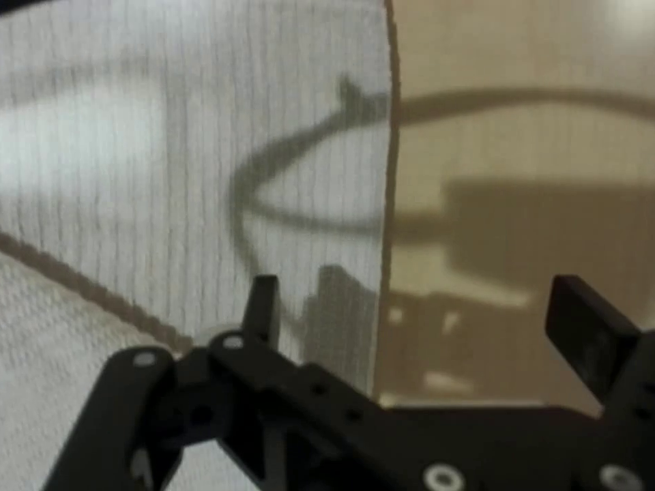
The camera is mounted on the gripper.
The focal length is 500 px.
[request] Find out if the spot at x=244, y=213 is farther than 3.9 inches from the camera
[reply] Yes
[request] Please tell me the depth of the spot at x=338, y=288 as seen from the camera. Use inches.
[reply] 8.6 inches
[request] The spot at x=549, y=32 from the spot at x=400, y=170, distance? Use inches.
[reply] 3.7 inches
[request] What's the depth to the spot at x=244, y=96? Use inches.
[reply] 7.8 inches
